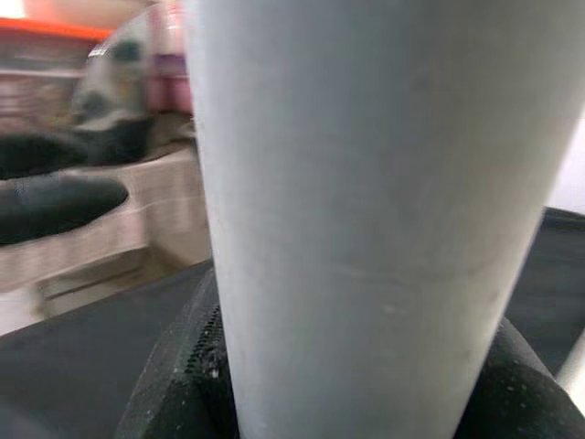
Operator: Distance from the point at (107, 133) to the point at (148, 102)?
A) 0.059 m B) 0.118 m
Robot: B) 0.118 m
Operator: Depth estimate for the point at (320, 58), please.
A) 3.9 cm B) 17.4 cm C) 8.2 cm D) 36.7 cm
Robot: A) 3.9 cm
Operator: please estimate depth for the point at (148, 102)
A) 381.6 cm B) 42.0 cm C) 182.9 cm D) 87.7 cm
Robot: D) 87.7 cm
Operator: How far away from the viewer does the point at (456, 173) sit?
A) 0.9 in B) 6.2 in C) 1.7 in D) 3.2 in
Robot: C) 1.7 in
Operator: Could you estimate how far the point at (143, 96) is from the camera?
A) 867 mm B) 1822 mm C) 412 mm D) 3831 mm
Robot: A) 867 mm
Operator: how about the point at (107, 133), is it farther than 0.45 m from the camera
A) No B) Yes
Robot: B) Yes
